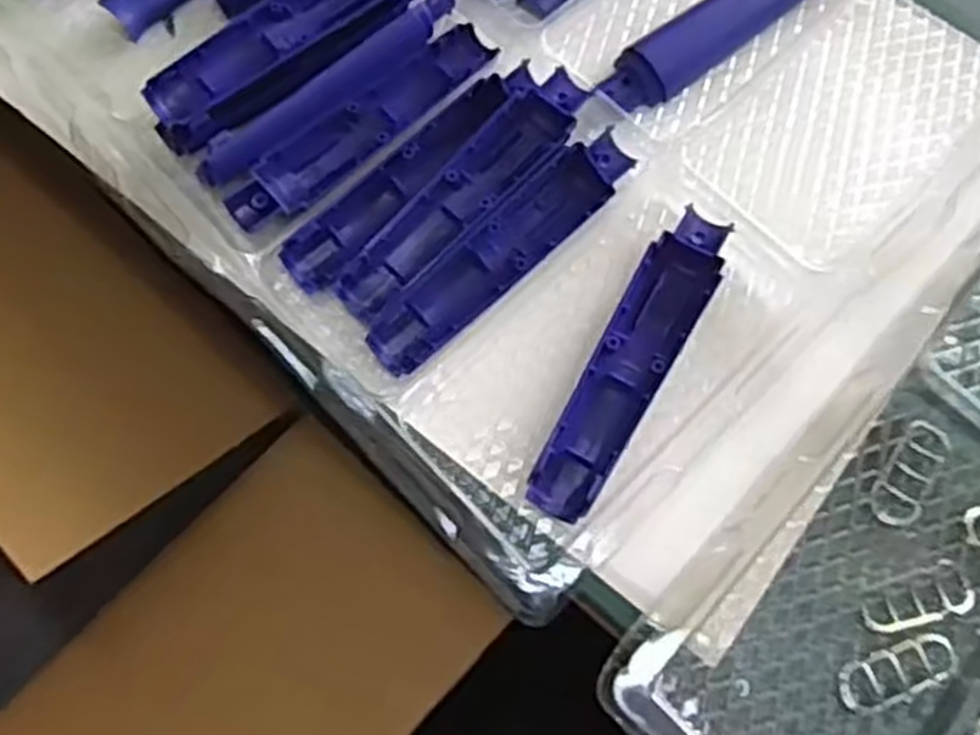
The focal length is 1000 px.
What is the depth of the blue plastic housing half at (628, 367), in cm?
48.6
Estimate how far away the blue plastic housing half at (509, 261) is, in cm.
50.6
